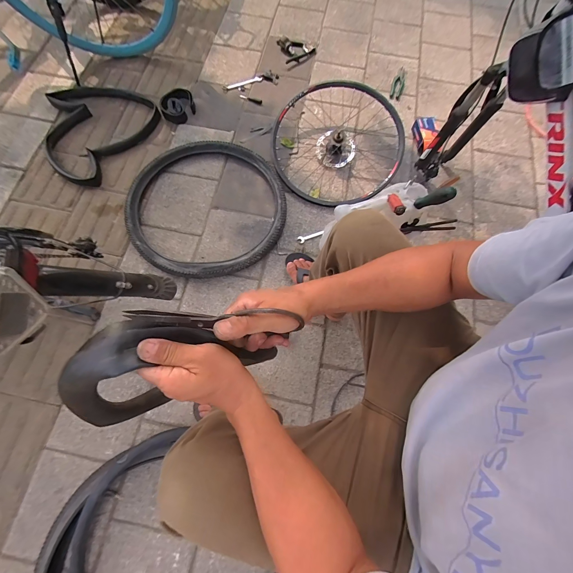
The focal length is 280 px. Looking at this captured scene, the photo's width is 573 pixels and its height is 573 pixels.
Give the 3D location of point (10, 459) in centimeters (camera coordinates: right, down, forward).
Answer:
(-76.4, 47.8, 76.1)

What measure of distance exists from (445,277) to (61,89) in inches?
63.05

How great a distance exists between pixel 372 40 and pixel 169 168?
112.5 centimetres

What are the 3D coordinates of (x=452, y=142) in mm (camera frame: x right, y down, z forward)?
(610, -528, 1011)

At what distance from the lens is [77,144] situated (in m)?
1.101

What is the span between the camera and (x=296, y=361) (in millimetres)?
895

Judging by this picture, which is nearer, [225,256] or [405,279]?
[405,279]

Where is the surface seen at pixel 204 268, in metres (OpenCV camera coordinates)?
(-0.275, -0.061, 0.922)

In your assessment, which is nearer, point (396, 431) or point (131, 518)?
point (396, 431)

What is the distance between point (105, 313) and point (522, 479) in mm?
1044

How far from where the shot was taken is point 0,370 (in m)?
0.831

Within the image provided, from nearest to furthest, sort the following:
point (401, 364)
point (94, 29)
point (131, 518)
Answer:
1. point (401, 364)
2. point (131, 518)
3. point (94, 29)

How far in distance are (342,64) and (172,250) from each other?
3.666 feet

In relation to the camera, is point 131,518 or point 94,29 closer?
point 131,518

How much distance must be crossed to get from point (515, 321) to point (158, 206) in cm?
109.3

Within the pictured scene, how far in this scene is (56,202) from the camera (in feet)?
3.338

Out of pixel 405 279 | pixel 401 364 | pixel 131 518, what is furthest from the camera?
pixel 131 518

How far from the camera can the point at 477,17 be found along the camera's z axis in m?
1.227

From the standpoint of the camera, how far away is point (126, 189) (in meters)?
1.052

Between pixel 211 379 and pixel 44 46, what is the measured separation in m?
1.777

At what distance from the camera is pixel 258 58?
1248mm

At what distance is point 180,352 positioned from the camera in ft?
1.018

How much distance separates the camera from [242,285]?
95.1cm
